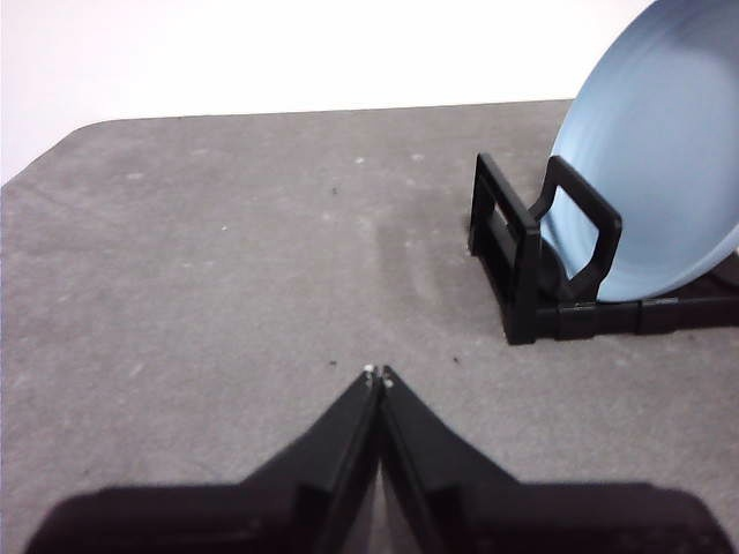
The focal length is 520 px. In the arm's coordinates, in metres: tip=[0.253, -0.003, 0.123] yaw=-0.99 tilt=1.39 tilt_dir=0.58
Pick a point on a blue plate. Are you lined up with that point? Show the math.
Blue plate: at (658, 151)
Where the gripper would land if lowered vertically: below the picture
Offset right in the picture ≈ 0.184 m
Offset up in the picture ≈ 0.236 m
Picture right, in the arm's axes = (cos(yaw), sin(yaw)) = (cos(-0.99), sin(-0.99)) = (0.549, -0.836)
Picture up, in the arm's axes = (-sin(yaw), cos(yaw)) = (0.836, 0.549)
Move = offset right × picture right + offset up × picture up = 0.184 × (0.549, -0.836) + 0.236 × (0.836, 0.549) = (0.298, -0.024) m
Target = tip + move = (0.253, -0.003) + (0.298, -0.024) = (0.551, -0.027) m
Distance to move = √(0.298² + (-0.024)²) = 0.299 m
Lined up (within 0.02 m)? 0.299 ≥ 0.02, so no
